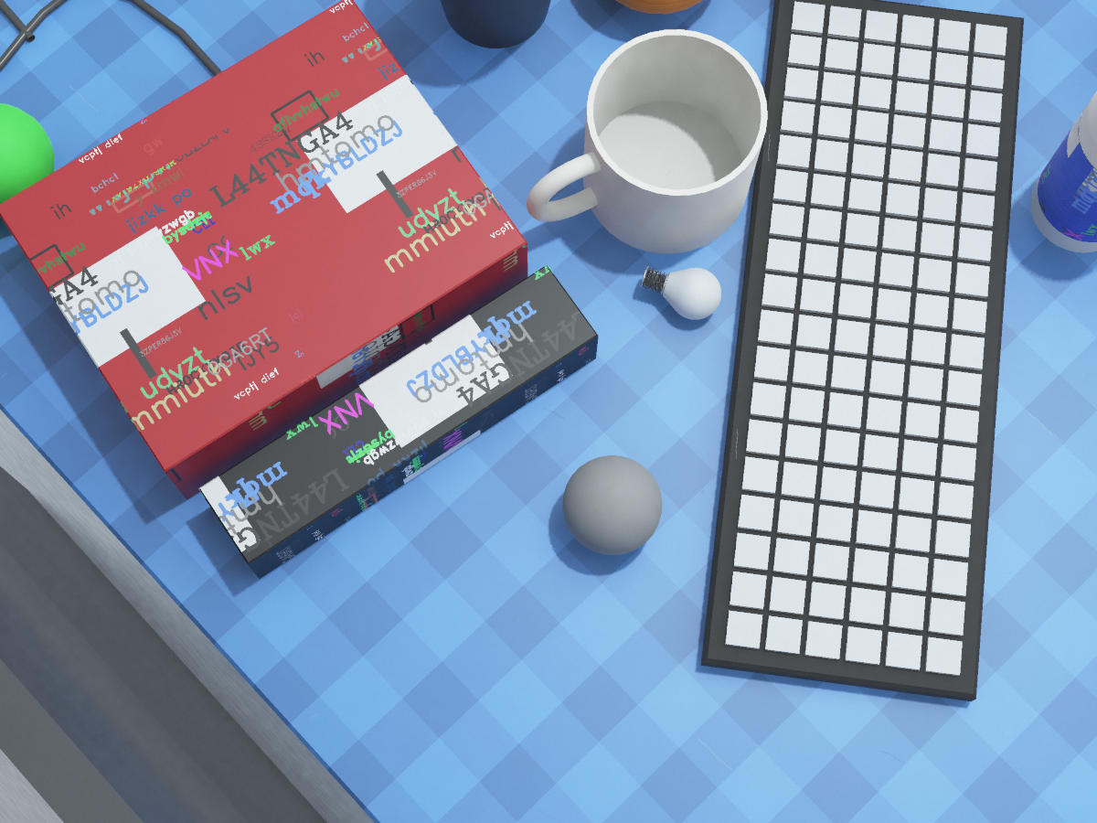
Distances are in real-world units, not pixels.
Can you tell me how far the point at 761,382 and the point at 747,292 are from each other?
4.8 cm

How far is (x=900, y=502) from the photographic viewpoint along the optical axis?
2.927ft

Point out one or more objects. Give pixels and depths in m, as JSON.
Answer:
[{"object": "ball", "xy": [612, 505], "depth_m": 0.860}, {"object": "box", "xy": [266, 243], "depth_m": 0.881}]

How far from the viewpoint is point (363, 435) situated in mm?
877

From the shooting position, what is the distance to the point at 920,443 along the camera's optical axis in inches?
35.44

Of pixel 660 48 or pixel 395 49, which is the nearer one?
pixel 660 48

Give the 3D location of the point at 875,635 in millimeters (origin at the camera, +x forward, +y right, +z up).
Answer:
(875, 155, -106)

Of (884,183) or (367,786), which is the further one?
(884,183)

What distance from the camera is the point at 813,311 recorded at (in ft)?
3.016

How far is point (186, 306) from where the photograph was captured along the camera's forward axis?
0.872 meters

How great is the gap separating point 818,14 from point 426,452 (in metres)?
0.311

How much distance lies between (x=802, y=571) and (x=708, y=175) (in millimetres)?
213

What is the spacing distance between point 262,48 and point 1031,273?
15.87 inches

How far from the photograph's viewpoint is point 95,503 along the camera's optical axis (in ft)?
2.974

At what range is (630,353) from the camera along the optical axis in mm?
929

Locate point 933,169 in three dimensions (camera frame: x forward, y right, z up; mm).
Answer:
(939, 196, 123)

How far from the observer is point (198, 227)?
2.897 ft
